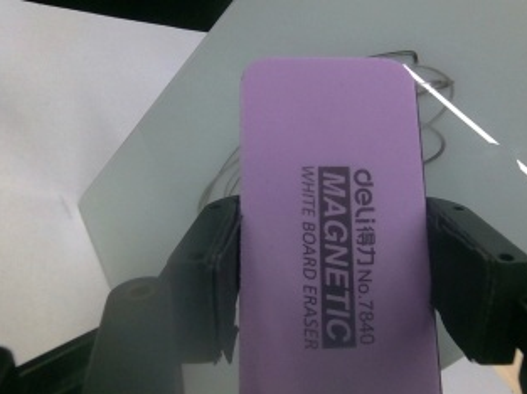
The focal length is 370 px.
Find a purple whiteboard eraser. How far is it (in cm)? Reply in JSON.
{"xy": [337, 332], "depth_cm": 7.8}
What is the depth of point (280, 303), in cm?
8.0
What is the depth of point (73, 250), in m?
0.244
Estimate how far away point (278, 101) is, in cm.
8.6
